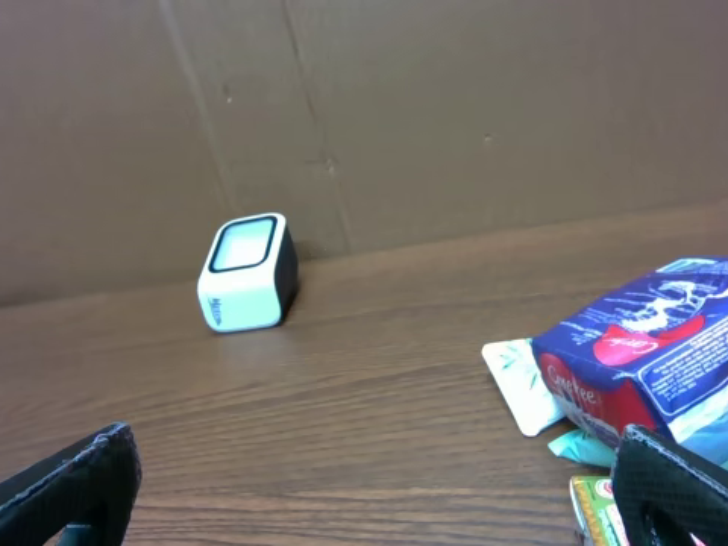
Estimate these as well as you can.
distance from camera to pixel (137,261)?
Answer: 73.8 cm
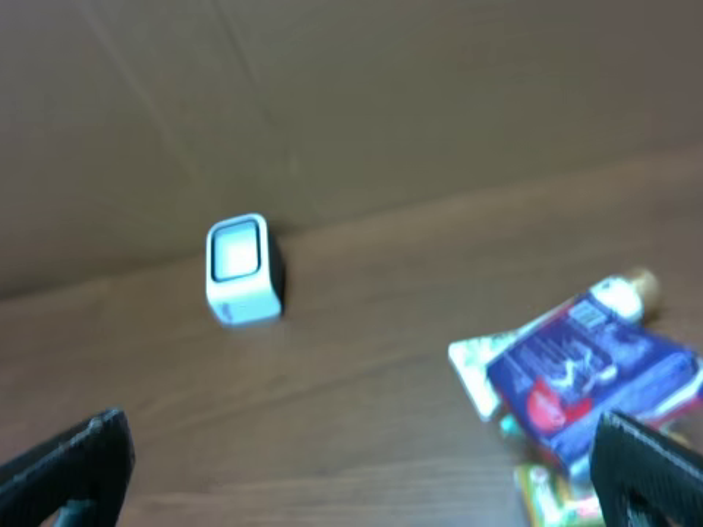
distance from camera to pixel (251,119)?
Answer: 61.8 cm
